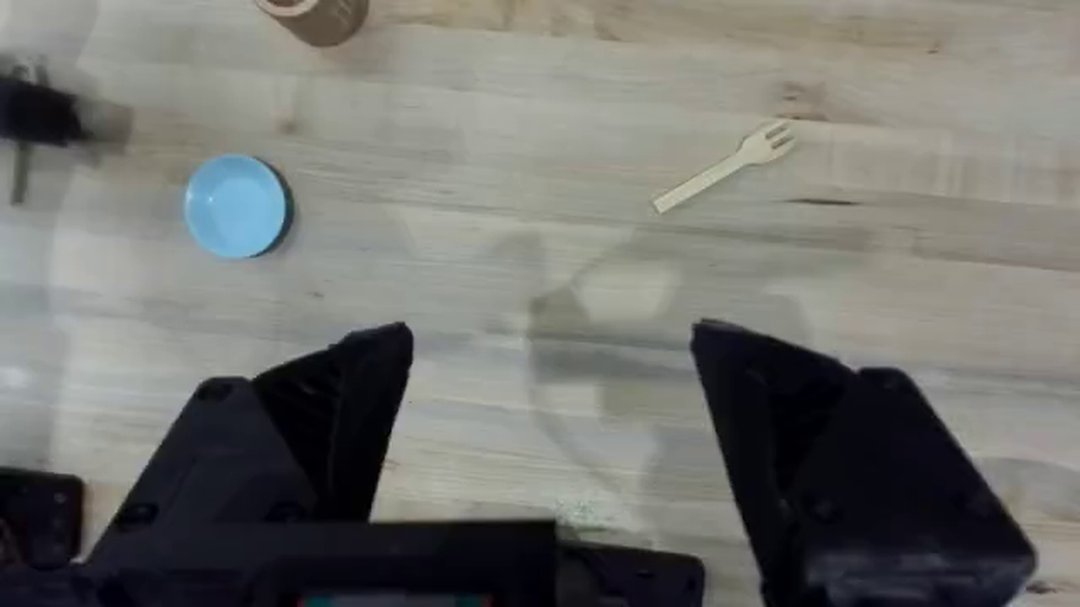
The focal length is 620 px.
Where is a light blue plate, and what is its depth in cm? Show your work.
Pixel: (233, 201)
Edge pixels: (184, 206), (286, 206)
Size in pixels = 286 - 184 = 102 px
Physical size ~ 7.9 cm
Distance = focal length * physical size / size in pixels = 620 * 7.9 / 102 = 48.0 cm
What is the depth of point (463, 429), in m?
0.481
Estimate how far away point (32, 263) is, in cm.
49.0
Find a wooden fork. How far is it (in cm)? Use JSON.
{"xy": [766, 144], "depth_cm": 45.2}
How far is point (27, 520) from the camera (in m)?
0.487
